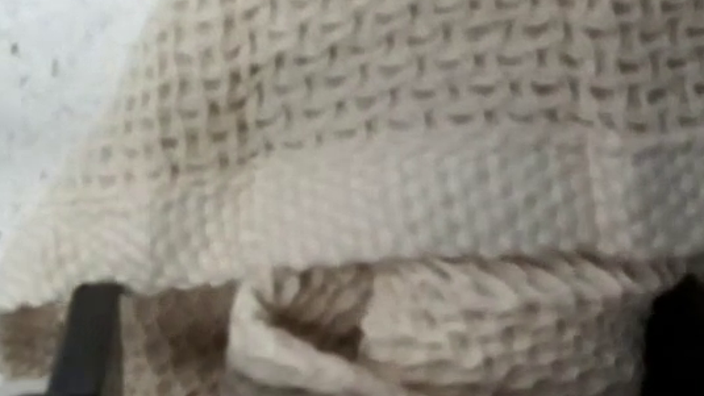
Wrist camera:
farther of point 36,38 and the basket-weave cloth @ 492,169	point 36,38
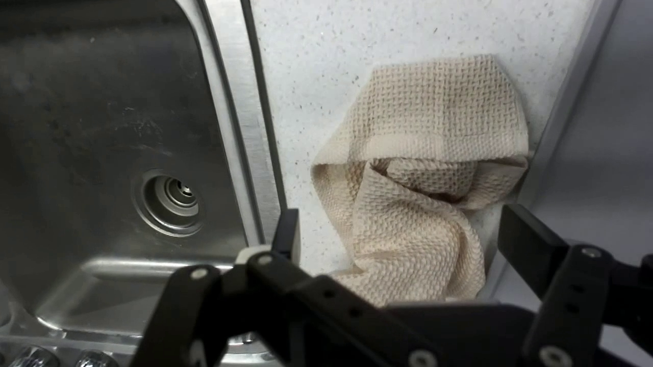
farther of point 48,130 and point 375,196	point 48,130
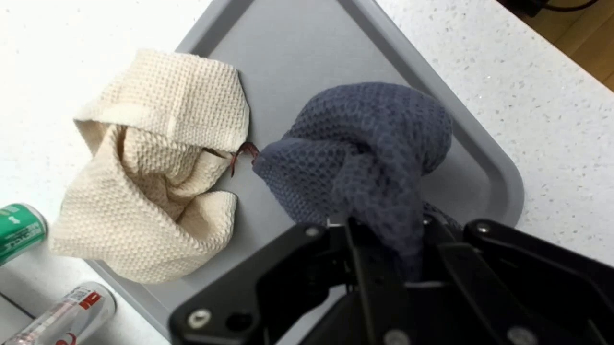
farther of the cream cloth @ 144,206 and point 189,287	point 189,287
